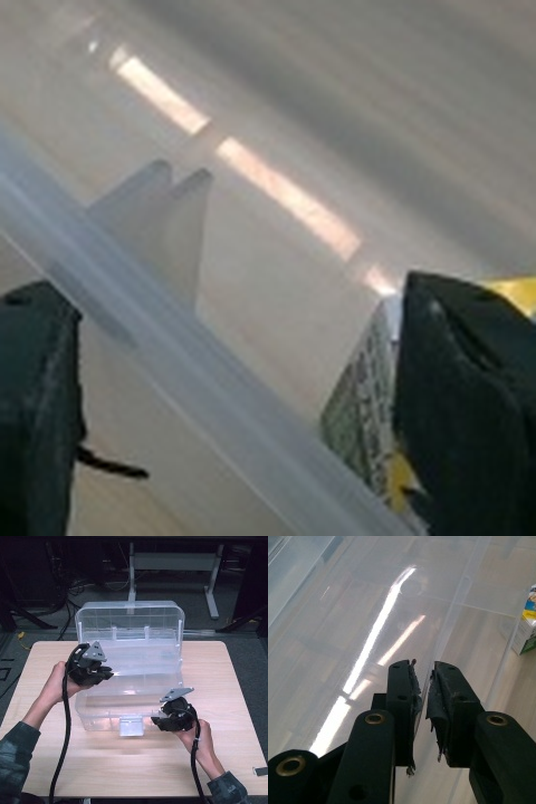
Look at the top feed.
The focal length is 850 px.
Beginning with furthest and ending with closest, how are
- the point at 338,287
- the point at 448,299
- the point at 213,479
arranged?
the point at 338,287, the point at 213,479, the point at 448,299

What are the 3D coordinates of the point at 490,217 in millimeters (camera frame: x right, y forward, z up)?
(53, 213, 12)

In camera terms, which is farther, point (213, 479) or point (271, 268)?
point (271, 268)

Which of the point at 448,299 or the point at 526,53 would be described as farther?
the point at 526,53

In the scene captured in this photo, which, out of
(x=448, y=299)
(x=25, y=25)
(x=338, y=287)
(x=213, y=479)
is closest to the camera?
(x=448, y=299)

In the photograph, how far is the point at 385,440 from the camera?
11.1 cm

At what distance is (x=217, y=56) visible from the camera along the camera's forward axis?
226mm

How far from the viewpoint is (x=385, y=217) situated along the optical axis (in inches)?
8.25

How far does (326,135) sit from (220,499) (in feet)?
0.312

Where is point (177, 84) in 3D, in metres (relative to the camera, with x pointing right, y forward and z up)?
(-0.024, 0.220, 0.047)

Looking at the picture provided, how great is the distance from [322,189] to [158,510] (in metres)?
0.087

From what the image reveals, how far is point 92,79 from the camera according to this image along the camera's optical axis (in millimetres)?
218

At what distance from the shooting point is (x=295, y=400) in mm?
186

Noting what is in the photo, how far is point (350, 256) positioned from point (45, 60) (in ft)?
0.310

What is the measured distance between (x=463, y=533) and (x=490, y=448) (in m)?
0.011

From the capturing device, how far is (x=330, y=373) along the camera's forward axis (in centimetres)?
19.0

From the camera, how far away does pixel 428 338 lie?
0.094 meters

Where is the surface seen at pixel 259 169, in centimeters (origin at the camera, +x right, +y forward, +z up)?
(-0.3, 21.1, 2.4)

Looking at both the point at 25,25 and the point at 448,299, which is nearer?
the point at 448,299

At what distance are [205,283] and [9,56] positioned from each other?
0.273 ft

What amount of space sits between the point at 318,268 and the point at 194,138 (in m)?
0.046

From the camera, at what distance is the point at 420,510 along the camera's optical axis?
0.313 feet

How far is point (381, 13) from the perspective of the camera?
0.779ft
